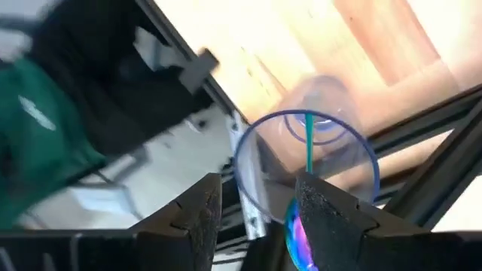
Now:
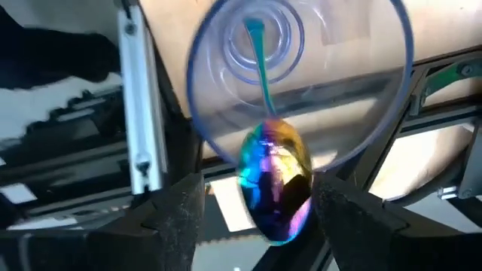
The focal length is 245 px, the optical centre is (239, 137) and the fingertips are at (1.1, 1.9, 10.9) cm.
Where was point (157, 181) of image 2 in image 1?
[262, 229]
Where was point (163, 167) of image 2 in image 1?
[265, 219]
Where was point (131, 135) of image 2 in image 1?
[244, 200]
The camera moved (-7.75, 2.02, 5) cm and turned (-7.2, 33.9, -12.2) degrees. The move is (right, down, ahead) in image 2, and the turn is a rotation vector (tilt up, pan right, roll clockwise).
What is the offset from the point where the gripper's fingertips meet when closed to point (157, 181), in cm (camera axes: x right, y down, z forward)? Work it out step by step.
Match in image 1: (262, 229)
Lens distortion: small
Corrected for the turn = (262, 229) rotated by (7.2, -33.9, 12.2) degrees = (89, 192)
Shift in x = 89 - 157 = -68 px
Pixels from centre = 89 - 239 = -150 px
Depth = (focal length * move right - pixels from centre * move ahead) / shift = (245 * (-7.75) - (-150) * 5) / (-68) = (-1898.75 - (-750)) / (-68) = -1148.75 / (-68) = 16.9 cm
Right of the camera = (x - centre x) * depth / focal length = (157 - 239) * 16.9 / 245 = -5.7 cm
Down from the camera = (y - centre y) * depth / focal length = (181 - 137) * 16.9 / 245 = 3.0 cm
Offset = (right, down, depth) - fingertips = (-5.7, 3.0, 16.9) - (1.1, 1.9, 10.9) = (-6.8, 1.1, 6.0) cm
Between the fingers? no
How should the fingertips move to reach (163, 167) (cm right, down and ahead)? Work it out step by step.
Match in image 1: (265, 219)
Lens distortion: small
Corrected for the turn = (265, 219) rotated by (7.2, -33.9, 12.2) degrees = (95, 182)
Shift in x = 95 - 163 = -68 px
Pixels from centre = 95 - 239 = -144 px
Depth = (focal length * move right - pixels from centre * move ahead) / shift = (245 * (-7.75) - (-144) * 5) / (-68) = (-1898.75 - (-720)) / (-68) = -1178.75 / (-68) = 17.3 cm
Right of the camera = (x - centre x) * depth / focal length = (163 - 239) * 17.3 / 245 = -5.4 cm
Down from the camera = (y - centre y) * depth / focal length = (167 - 137) * 17.3 / 245 = 2.1 cm
Offset = (right, down, depth) - fingertips = (-5.4, 2.1, 17.3) - (1.1, 1.9, 10.9) = (-6.5, 0.2, 6.4) cm
Between the fingers? no
